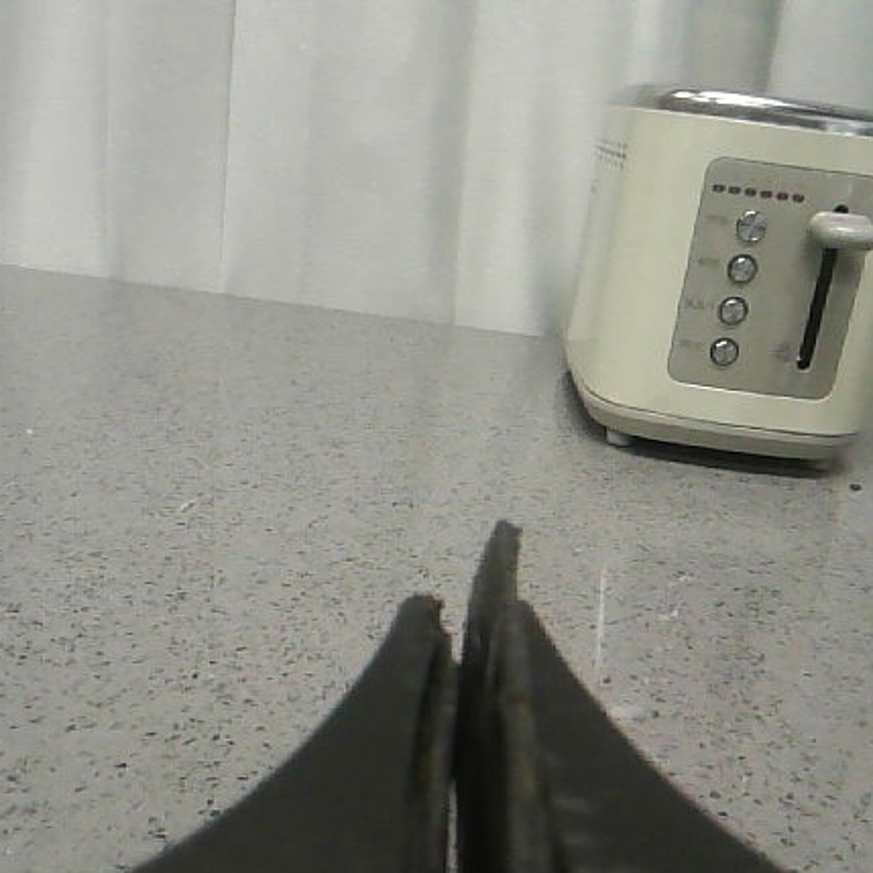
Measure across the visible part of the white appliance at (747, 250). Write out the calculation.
Real size ≈ 16.8 cm
Edges: (715, 447), (773, 97)
Apparent size = sqrt((773 - 715)^2 + (447 - 97)^2) = 355 px
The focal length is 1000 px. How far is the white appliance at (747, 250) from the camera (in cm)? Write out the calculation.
Depth = focal length * real size / apparent size = 1000 * 16.8 / 355 = 47.3 cm
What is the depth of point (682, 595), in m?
0.38
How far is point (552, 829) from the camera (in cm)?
6.8
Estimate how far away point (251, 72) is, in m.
0.71
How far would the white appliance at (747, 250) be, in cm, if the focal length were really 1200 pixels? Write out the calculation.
Depth = focal length * real size / apparent size = 1200 * 16.8 / 355 = 56.8 cm
